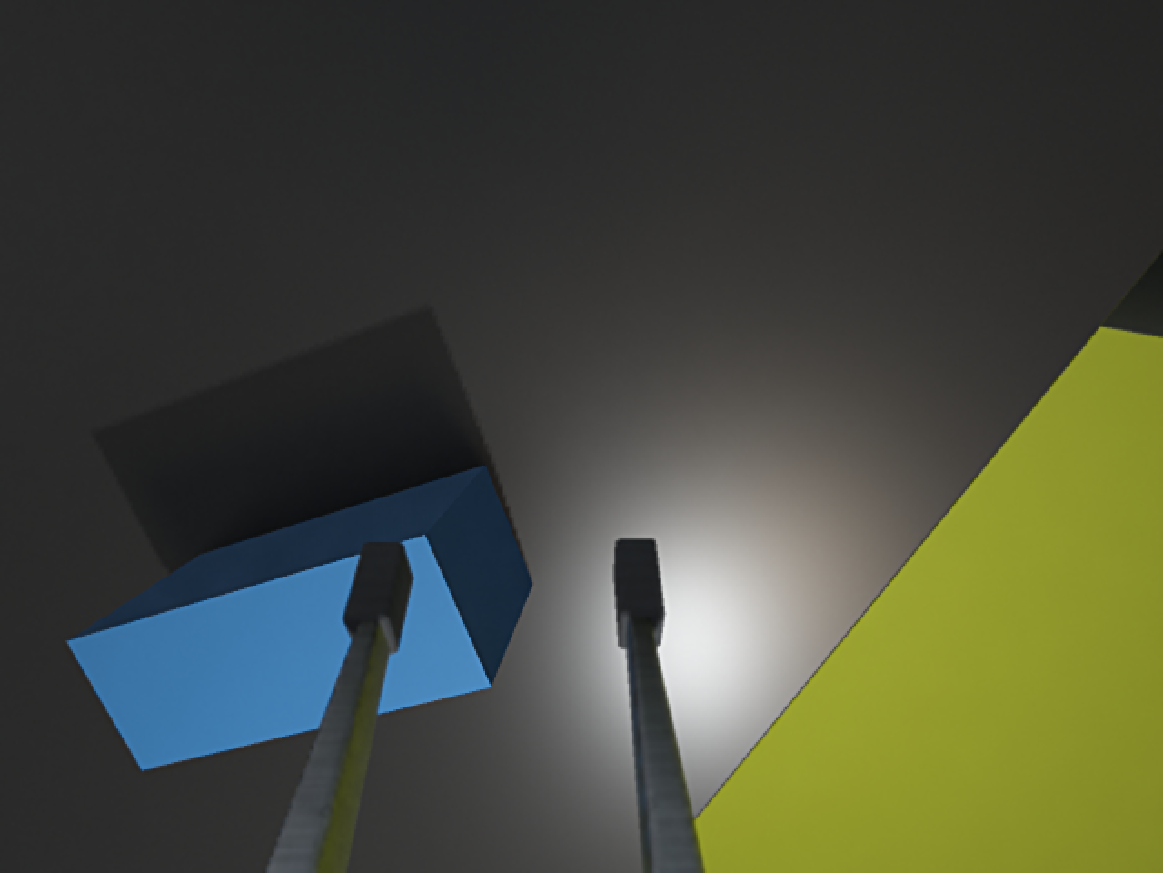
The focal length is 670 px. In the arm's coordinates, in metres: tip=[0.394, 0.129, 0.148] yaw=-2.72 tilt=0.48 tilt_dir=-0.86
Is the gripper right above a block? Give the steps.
Block: pixel (286, 635)
Going straight down, the gripper lands at: (608, 370)
Gap right in the image ≈ -0.113 m
Gap up in the image ≈ -0.088 m
Image right, in the arm's axes = (cos(yaw), sin(yaw)) = (cos(-2.72), sin(-2.72)) = (-0.912, -0.409)
Image up, in the arm's axes = (-sin(yaw), cos(yaw)) = (0.409, -0.912)
Move = gap right * image right + gap up * image up = -0.113 * (-0.912, -0.409) + (-0.088) * (0.409, -0.912) = (0.067, 0.126) m
New position = tip + move = (0.394, 0.129) + (0.067, 0.126) = (0.461, 0.255) m
Length of the move = sqrt(0.067^2 + 0.126^2) = 0.143 m
Lined up (within 0.02 m)? 0.143 >= 0.02, so no
